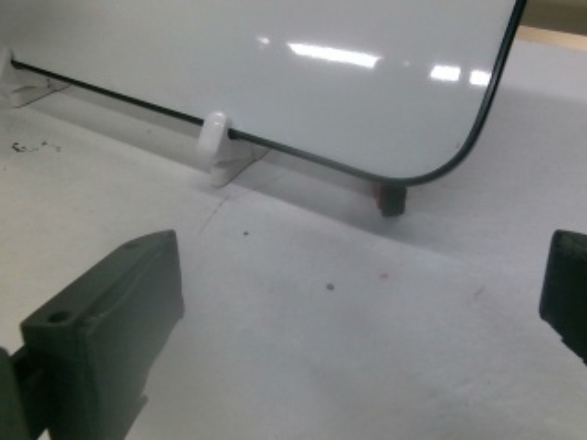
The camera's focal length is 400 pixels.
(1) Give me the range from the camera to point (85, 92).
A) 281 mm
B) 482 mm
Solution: A
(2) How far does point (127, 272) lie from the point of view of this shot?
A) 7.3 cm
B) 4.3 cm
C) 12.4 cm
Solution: A
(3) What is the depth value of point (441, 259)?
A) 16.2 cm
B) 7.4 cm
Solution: A
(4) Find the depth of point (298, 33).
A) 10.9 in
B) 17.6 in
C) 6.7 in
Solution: C
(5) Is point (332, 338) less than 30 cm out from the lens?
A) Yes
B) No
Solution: A
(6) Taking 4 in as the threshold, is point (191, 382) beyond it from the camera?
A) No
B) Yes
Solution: B
